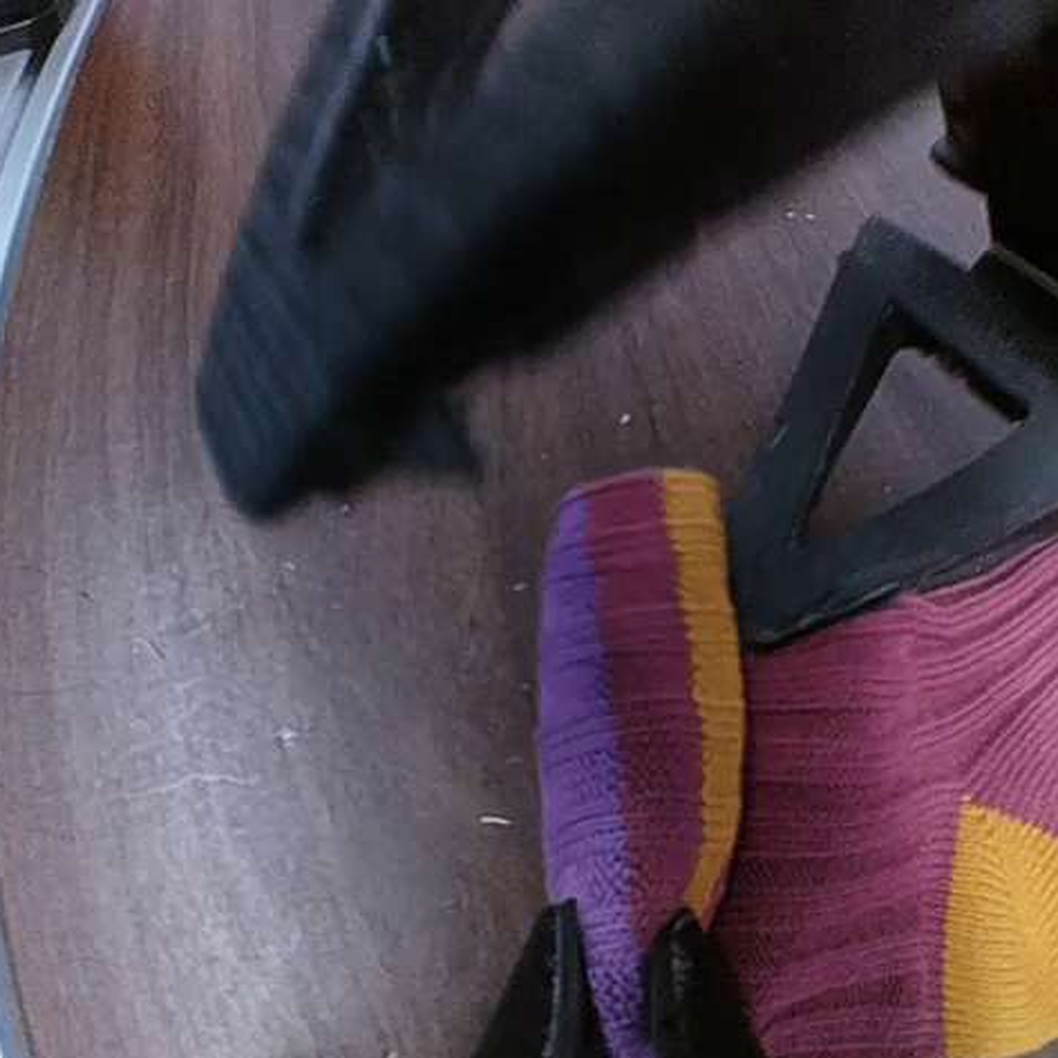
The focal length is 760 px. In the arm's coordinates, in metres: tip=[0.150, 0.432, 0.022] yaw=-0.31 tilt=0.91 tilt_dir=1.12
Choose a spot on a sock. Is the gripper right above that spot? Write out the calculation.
Sock: pixel (980, 759)
Where the gripper would land: (618, 938)
Offset right in the picture ~ 0.065 m
Offset up in the picture ~ 0.024 m
Picture right, in the arm's axes = (cos(yaw), sin(yaw)) = (cos(-0.31), sin(-0.31)) = (0.952, -0.305)
Picture up, in the arm's axes = (-sin(yaw), cos(yaw)) = (0.305, 0.952)
Move = offset right * picture right + offset up * picture up = 0.065 * (0.952, -0.305) + 0.024 * (0.305, 0.952) = (0.069, 0.003) m
New position = tip + move = (0.150, 0.432) + (0.069, 0.003) = (0.219, 0.435) m
Distance to move = sqrt(0.069**2 + 0.003**2) = 0.069 m
Lined up (within 0.02 m)? 0.069 >= 0.02, so no
